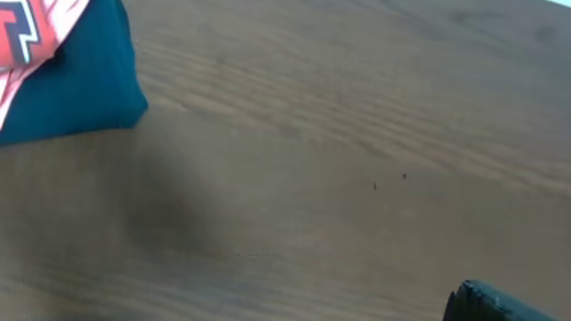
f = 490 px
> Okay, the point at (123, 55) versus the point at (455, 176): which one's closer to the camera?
the point at (123, 55)
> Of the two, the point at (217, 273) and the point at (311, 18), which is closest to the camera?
the point at (217, 273)
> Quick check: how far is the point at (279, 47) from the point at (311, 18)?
6.8cm
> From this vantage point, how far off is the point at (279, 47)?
52.2cm
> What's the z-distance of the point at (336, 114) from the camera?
50.5cm
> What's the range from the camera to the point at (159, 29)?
47.3cm
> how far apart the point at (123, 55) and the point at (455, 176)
34.5cm
